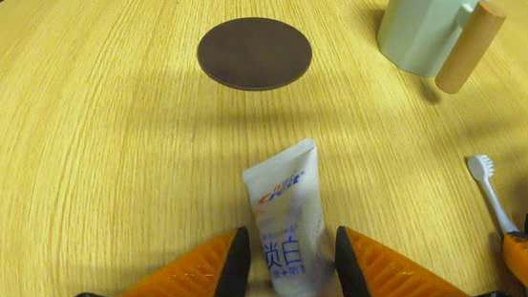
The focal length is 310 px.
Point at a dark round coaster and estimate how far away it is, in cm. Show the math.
Position in the image: (254, 53)
Endpoints: (198, 53), (311, 53)
Apparent size = 311 - 198 = 113 px
Physical size ≈ 9.6 cm
Depth = focal length · physical size / apparent size = 310 · 9.6 / 113 = 26.3 cm
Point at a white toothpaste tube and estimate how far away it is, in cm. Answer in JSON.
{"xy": [296, 202], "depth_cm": 13.6}
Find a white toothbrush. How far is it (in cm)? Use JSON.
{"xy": [478, 162], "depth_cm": 19.1}
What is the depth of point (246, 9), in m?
0.29
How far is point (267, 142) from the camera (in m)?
0.20
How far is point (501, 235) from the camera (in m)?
0.17
